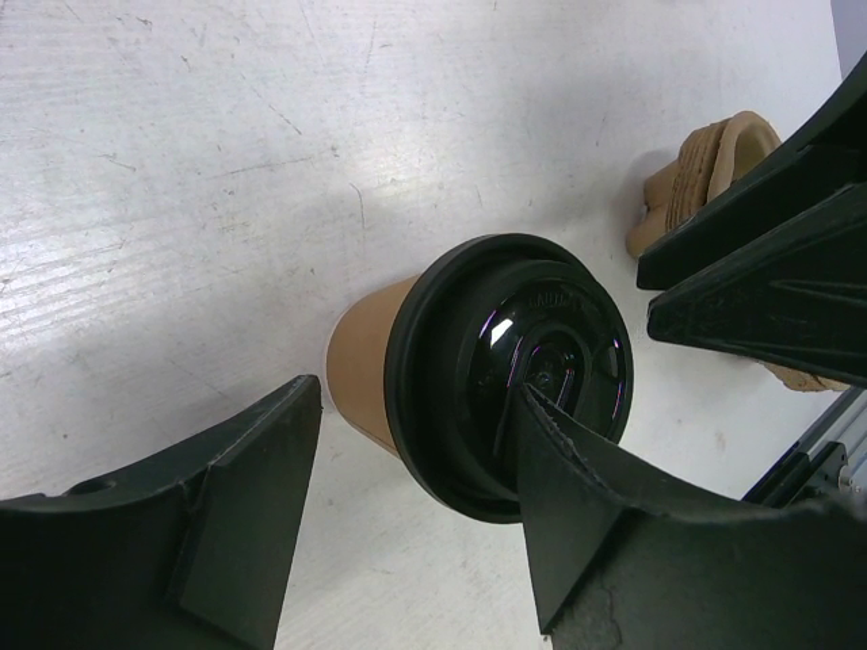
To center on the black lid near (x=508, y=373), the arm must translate right.
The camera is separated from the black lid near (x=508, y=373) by 15 centimetres.
